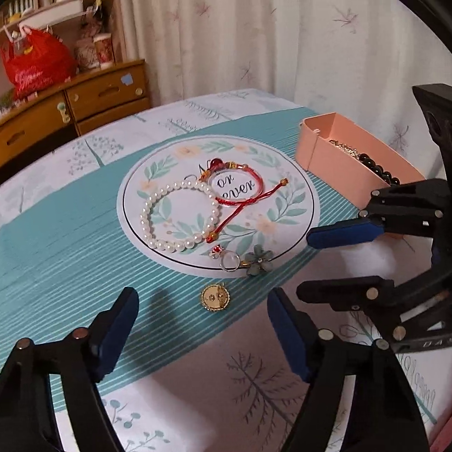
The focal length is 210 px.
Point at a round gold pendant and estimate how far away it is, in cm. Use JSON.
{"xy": [216, 298], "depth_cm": 13.3}
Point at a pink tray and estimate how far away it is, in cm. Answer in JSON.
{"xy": [339, 170], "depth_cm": 18.1}
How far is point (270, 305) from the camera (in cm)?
11.0
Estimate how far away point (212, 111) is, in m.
0.326
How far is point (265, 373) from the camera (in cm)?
10.5
